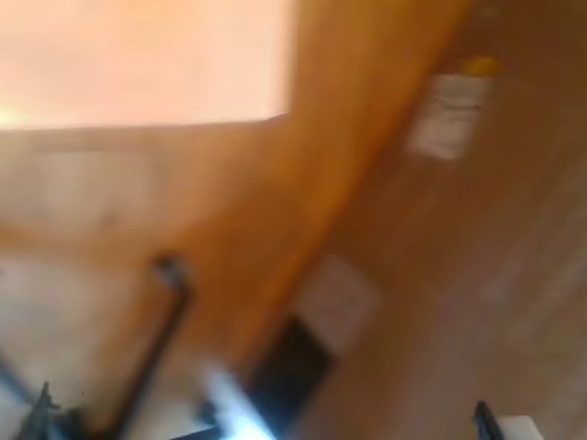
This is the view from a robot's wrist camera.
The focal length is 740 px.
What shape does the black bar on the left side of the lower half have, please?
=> Long and thin
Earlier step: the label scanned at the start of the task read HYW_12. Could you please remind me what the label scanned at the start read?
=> The label scanned at the start read HYW_12.
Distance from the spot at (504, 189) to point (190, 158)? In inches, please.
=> 6.7 in
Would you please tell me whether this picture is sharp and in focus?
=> No, it isn't.
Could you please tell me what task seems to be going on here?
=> Unclear; the view is too blurry
